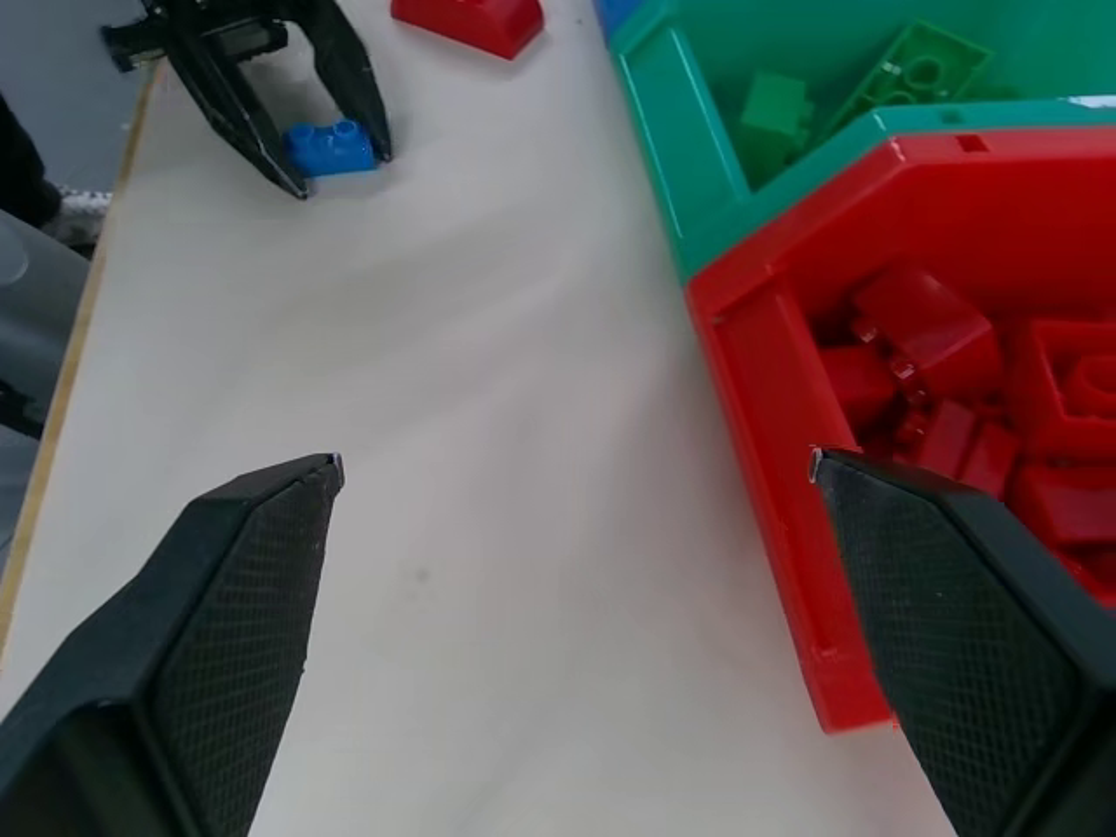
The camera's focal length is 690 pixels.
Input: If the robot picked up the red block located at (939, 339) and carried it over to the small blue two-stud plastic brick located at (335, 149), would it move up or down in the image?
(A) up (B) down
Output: (A)
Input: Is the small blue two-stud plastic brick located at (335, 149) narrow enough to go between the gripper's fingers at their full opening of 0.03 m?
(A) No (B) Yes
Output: (B)
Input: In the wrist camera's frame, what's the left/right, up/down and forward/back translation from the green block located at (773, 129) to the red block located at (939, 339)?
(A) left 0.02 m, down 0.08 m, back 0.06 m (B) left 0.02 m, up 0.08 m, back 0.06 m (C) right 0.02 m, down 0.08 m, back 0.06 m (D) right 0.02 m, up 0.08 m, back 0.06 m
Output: (C)
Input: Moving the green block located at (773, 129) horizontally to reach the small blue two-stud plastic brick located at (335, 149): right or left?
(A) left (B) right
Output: (A)
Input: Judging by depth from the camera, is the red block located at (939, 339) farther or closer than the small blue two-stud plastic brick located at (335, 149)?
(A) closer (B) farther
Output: (A)
